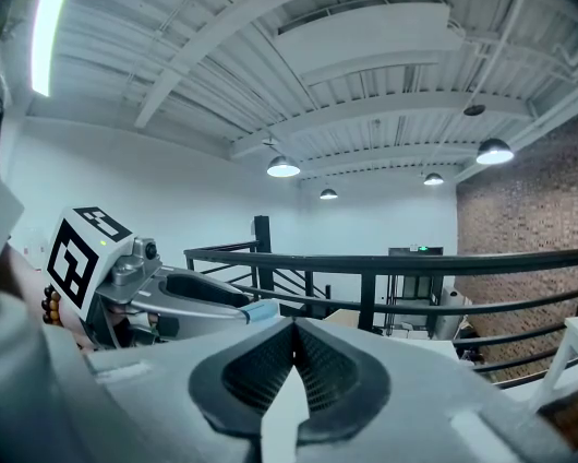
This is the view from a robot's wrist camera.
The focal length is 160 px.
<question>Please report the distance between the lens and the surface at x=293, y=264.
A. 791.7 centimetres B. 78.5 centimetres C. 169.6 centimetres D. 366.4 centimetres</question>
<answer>B</answer>
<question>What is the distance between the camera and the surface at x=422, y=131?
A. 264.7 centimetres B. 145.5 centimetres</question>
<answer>A</answer>
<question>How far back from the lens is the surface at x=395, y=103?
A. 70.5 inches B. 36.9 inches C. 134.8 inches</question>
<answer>A</answer>
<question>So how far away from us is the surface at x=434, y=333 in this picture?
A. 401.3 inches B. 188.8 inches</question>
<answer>B</answer>
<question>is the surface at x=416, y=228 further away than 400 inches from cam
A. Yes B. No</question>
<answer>B</answer>
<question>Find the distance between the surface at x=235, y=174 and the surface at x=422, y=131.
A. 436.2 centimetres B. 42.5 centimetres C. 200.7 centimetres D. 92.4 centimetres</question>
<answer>A</answer>
